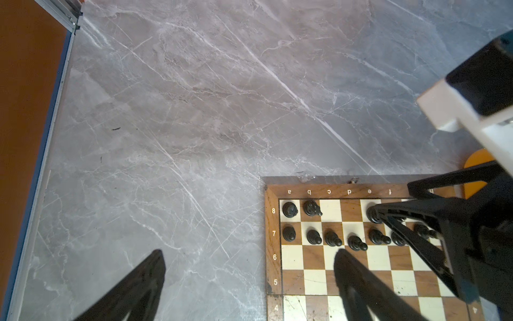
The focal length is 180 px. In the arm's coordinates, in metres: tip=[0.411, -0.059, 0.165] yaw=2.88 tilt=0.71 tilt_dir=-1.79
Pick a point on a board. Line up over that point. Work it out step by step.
Board: pixel (303, 298)
Spot straight below the gripper: (252, 227)
Gap right in the picture ≈ 0.059 m
Gap up in the picture ≈ -0.071 m
Picture right, in the arm's axes = (cos(yaw), sin(yaw)) = (cos(2.88), sin(2.88)) = (-0.966, 0.259)
Picture up, in the arm's axes = (-sin(yaw), cos(yaw)) = (-0.259, -0.966)
Move = gap right × picture right + gap up × picture up = 0.059 × (-0.966, 0.259) + (-0.071) × (-0.259, -0.966) = (-0.039, 0.084) m
Target = tip + move = (0.411, -0.059) + (-0.039, 0.084) = (0.372, 0.025) m
Length of the move = √((-0.039)² + 0.084²) = 0.093 m
Already lined up (within 0.02 m)? 0.093 ≥ 0.02, so no
